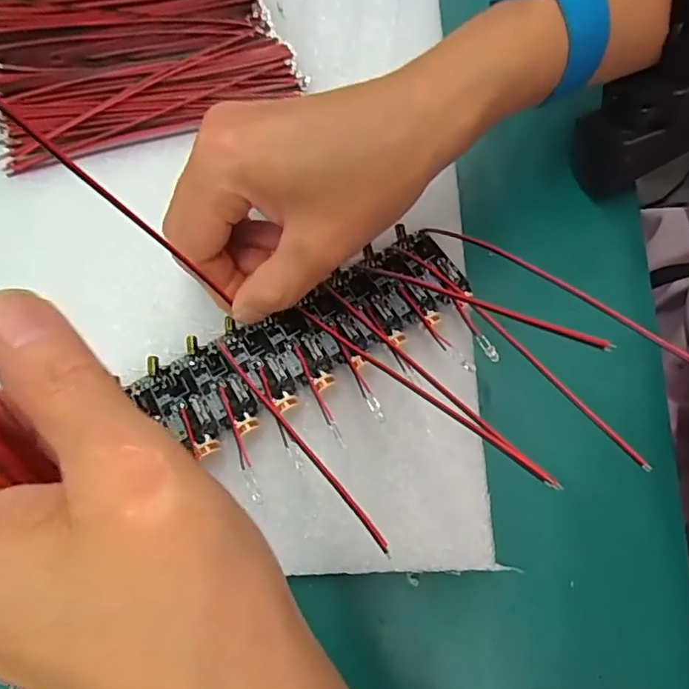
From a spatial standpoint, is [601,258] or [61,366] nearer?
[61,366]

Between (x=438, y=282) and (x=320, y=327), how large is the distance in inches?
1.99

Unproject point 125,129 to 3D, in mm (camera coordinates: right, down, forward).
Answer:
(-100, -98, 266)

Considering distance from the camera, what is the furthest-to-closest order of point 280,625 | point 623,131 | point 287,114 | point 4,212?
point 4,212 → point 623,131 → point 287,114 → point 280,625

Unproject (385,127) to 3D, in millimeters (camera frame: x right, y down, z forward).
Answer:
(13, -65, 170)

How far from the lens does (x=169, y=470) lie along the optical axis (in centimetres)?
10.7

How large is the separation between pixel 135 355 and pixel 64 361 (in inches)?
4.13

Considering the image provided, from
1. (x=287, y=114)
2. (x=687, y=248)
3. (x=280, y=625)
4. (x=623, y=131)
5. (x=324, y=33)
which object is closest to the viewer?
(x=280, y=625)

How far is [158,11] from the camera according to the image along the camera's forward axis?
277 mm

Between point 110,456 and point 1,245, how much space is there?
18.3cm

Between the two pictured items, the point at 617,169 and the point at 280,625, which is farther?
the point at 617,169

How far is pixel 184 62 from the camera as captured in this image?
0.885ft

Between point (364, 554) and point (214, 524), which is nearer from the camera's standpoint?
point (214, 524)

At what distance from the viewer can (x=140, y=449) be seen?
0.107m

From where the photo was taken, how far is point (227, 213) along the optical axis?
179 mm

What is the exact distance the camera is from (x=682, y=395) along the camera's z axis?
28.6 cm

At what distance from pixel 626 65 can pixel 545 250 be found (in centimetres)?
7.6

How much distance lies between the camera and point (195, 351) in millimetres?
217

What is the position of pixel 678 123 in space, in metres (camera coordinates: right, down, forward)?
(0.137, -0.090, 0.225)

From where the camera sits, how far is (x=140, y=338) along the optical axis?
0.225 metres

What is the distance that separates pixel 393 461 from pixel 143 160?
0.179m

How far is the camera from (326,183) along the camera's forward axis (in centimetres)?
17.2

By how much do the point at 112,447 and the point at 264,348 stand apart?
0.368 feet
